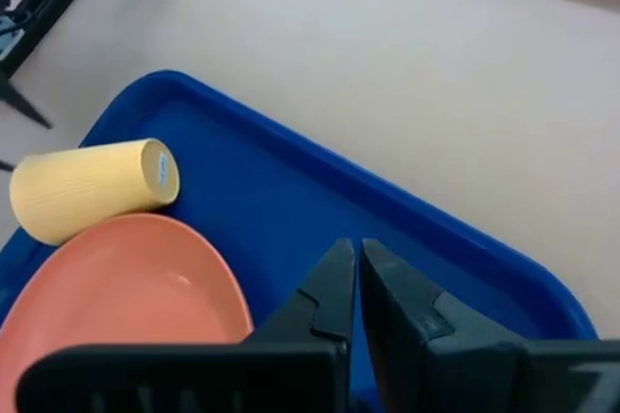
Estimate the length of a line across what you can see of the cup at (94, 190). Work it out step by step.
Actual size ≈ 5.7 cm
Edges: (89, 148), (99, 220)
Size in pixels = √((99 - 89)² + (220 - 148)²) = 73 px
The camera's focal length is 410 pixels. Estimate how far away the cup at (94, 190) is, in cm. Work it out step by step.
Distance from the camera = focal length × actual size / size in pixels = 410 × 5.7 / 73 = 32.0 cm
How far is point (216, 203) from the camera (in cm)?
33.9
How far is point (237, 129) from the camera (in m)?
0.352
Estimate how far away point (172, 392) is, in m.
0.034
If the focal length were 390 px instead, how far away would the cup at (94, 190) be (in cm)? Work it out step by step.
Distance from the camera = focal length × actual size / size in pixels = 390 × 5.7 / 73 = 30.5 cm
